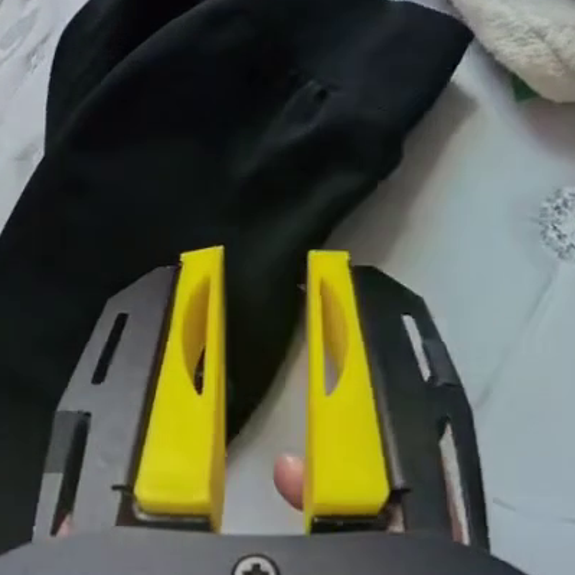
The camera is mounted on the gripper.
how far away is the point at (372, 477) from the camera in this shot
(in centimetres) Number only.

6.6

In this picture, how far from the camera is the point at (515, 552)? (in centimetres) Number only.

15.5

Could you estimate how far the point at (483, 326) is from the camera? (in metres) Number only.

0.177

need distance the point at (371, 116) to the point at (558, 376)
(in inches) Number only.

5.7

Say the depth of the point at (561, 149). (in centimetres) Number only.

17.2

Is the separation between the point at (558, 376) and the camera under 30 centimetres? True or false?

True.

